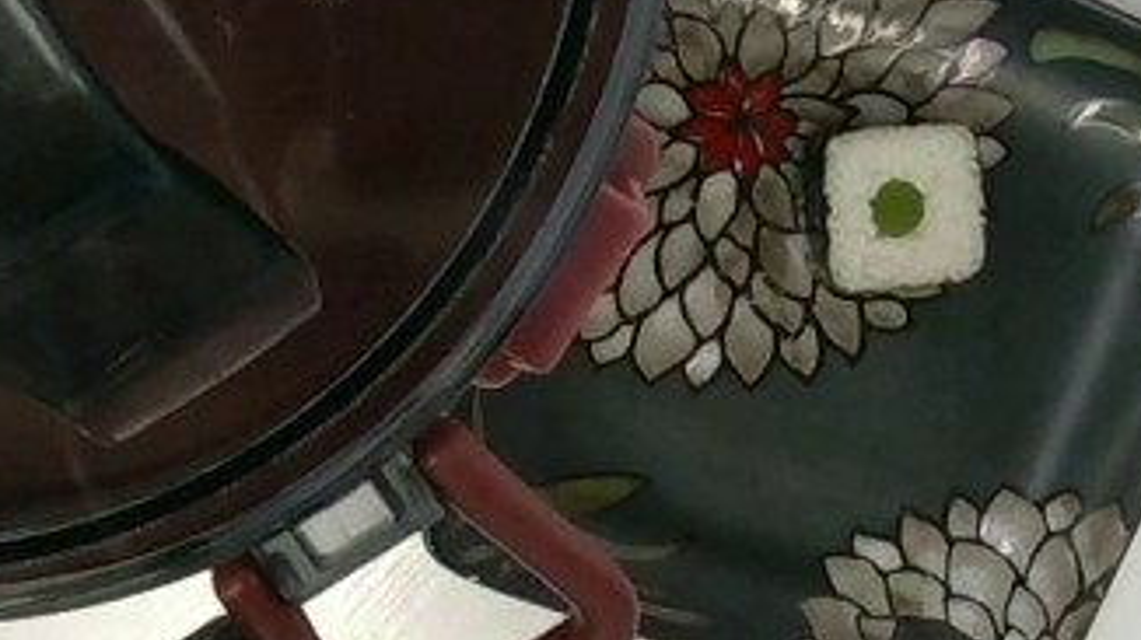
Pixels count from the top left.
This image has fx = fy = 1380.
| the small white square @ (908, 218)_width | 4cm |
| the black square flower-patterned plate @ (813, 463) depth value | 38cm |
